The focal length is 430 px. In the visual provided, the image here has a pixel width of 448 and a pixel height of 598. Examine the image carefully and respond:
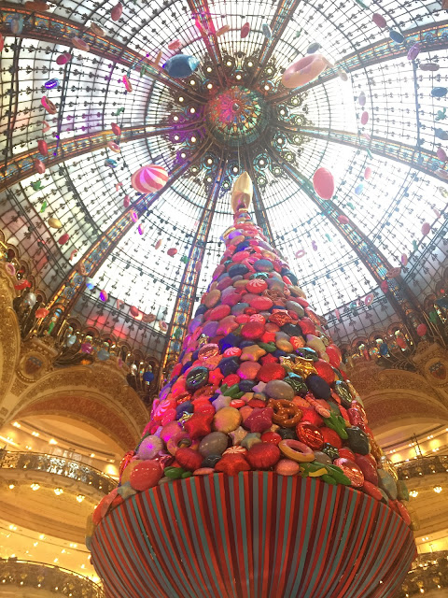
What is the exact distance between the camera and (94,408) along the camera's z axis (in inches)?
613

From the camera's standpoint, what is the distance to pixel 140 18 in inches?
510

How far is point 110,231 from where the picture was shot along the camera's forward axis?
1545 centimetres

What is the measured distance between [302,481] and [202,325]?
2.65 metres

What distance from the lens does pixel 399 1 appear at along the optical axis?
1170 cm

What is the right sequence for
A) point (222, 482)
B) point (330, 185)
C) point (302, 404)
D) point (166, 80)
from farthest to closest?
point (166, 80), point (330, 185), point (302, 404), point (222, 482)

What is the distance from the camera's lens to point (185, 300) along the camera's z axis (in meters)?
16.8

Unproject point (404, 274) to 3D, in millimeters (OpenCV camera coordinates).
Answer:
(6247, -856, 14914)

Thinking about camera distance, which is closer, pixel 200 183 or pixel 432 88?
pixel 432 88

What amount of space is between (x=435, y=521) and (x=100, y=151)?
17427 millimetres

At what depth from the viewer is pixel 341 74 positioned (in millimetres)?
11938

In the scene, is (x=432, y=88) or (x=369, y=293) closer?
(x=432, y=88)

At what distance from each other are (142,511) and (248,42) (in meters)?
15.3

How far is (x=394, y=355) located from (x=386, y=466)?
11733 millimetres

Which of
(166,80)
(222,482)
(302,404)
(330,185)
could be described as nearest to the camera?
(222,482)

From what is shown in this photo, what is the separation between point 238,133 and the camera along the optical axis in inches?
639

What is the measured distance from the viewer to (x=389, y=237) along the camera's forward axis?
598 inches

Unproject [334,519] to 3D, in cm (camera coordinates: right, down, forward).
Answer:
(81, 160, 314)

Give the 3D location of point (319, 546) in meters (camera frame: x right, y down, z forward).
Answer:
(0.70, 1.81, 3.16)

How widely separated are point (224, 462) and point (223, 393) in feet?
2.81

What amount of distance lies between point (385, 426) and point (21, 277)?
45.2 feet

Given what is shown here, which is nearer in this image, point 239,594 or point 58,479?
point 239,594

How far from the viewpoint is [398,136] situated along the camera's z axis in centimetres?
1420
